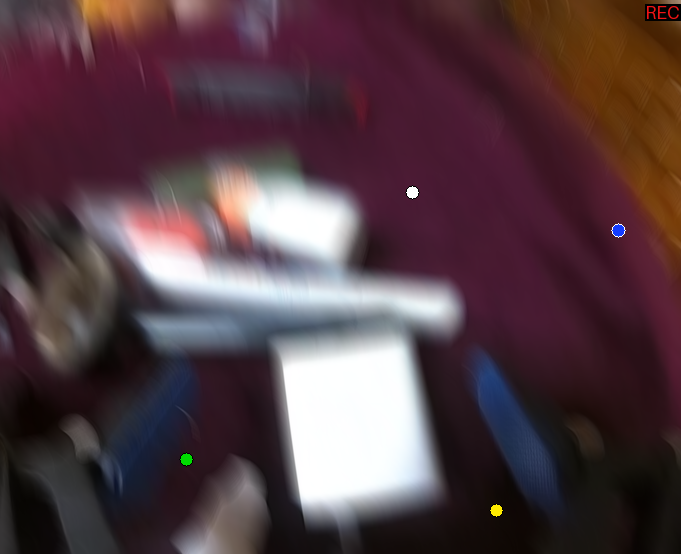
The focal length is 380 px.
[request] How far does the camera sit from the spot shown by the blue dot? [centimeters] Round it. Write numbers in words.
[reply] Nineteen centimetres
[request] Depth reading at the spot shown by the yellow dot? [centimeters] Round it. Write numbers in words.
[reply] Thirteen centimetres
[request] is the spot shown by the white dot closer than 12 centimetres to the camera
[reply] No
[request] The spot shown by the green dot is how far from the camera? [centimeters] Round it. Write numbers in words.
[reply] Fourteen centimetres
